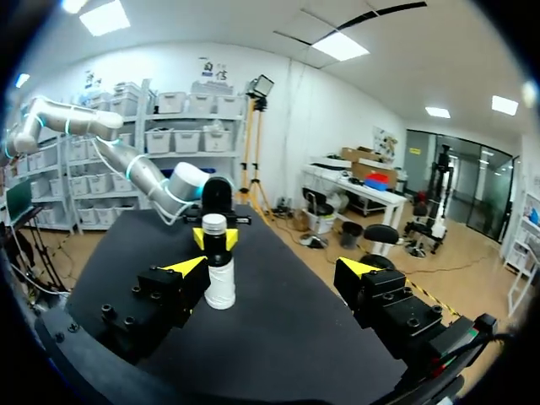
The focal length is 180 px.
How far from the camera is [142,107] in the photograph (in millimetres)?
1269

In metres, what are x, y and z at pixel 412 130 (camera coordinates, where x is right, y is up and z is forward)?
(3.710, 1.907, 3.432)

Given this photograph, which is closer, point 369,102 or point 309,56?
point 309,56

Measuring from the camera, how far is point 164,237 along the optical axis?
0.528 m

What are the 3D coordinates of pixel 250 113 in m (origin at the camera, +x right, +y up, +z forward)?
(-0.262, 0.949, 1.749)

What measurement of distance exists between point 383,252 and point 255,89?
224.3 cm

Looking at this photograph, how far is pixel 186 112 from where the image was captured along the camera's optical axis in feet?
5.004

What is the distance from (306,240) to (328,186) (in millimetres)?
819

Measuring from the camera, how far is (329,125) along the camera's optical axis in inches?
103.32

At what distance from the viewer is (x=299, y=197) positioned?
281.8cm

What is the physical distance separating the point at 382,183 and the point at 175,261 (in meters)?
1.874

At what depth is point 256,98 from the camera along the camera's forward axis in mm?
1672

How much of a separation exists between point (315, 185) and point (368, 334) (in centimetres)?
236.1

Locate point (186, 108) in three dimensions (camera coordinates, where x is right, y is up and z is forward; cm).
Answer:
(-96.7, 101.5, 158.1)

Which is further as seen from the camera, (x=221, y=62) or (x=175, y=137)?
(x=221, y=62)

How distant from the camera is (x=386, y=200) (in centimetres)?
139.2

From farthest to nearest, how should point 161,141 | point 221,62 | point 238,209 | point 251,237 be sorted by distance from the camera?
point 221,62
point 161,141
point 238,209
point 251,237

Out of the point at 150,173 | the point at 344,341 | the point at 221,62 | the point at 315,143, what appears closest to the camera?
the point at 344,341

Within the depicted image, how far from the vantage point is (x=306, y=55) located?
1887mm

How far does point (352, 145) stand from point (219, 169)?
92.23 inches

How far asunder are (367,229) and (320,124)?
196.7cm

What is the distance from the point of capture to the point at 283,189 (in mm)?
2652

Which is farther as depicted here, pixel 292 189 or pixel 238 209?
pixel 292 189
